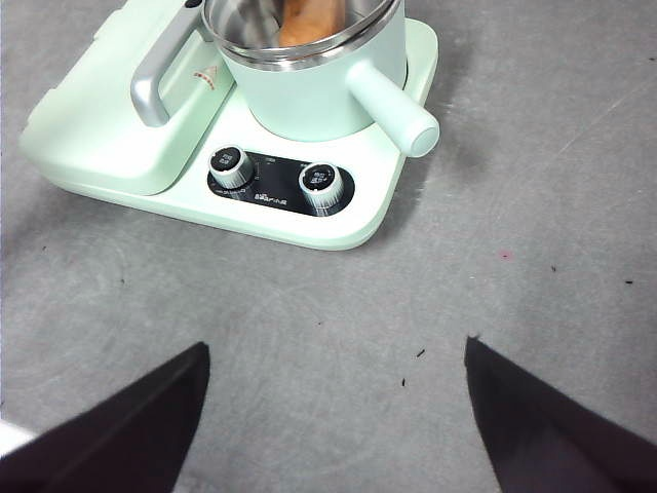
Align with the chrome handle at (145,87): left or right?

From what I can see, left.

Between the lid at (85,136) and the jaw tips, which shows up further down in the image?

The jaw tips are further down in the image.

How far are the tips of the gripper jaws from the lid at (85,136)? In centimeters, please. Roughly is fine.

About 39 cm.

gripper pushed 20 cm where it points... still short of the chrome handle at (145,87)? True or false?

True.

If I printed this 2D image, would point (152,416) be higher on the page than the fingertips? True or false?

False.

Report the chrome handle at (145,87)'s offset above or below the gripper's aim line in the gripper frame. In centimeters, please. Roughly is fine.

Move 5 cm up.

